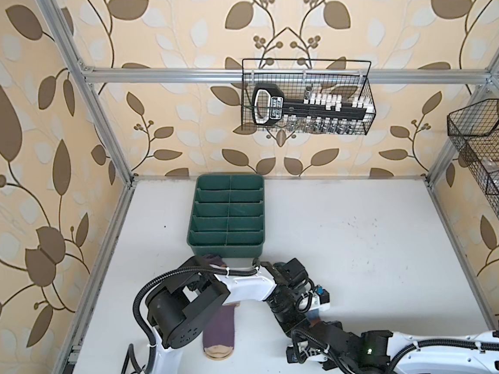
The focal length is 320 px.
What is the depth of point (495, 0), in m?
0.793
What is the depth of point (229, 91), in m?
0.983
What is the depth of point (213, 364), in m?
0.823
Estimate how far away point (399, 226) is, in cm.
109.7
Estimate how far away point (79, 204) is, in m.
0.971
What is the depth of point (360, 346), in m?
0.644
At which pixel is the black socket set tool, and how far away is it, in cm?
(270, 106), 85.2 cm
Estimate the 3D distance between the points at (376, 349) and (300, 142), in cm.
74.2
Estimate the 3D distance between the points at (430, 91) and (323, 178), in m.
0.446
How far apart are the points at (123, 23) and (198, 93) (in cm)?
26.0
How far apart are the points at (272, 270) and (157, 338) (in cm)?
27.8
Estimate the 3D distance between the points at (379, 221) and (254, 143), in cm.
51.2
